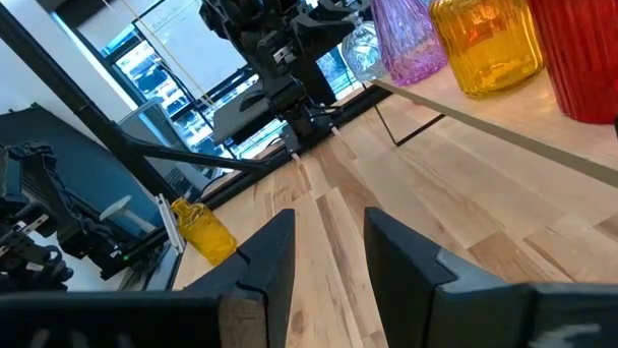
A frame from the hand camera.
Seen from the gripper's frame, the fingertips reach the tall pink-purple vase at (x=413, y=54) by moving 4 in right, 2 in up and 10 in forward.
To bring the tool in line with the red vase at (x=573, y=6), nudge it right.
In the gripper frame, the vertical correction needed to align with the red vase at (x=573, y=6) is 3 in up.
